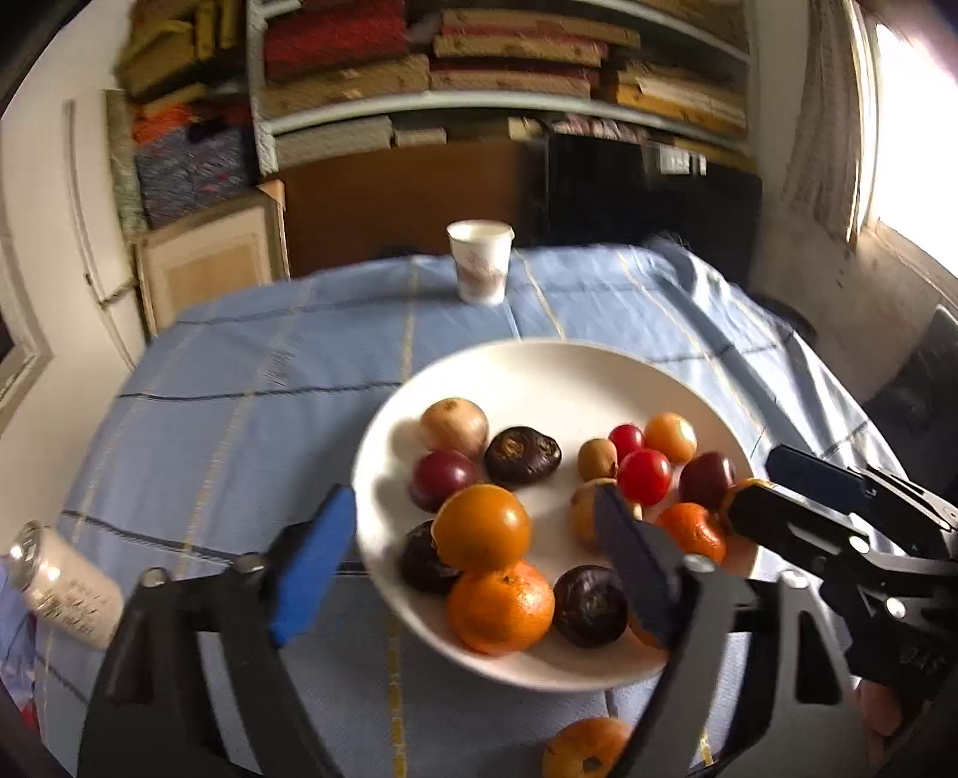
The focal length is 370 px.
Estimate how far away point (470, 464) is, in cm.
20.5
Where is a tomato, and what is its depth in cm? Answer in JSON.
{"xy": [643, 474], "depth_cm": 20.1}
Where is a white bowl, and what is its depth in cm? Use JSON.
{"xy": [573, 392], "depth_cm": 29.3}
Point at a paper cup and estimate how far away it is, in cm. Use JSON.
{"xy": [480, 244], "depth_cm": 36.9}
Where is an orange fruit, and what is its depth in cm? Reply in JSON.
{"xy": [500, 611], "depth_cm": 13.2}
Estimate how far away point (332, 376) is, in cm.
32.8
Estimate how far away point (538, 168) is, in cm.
103.5
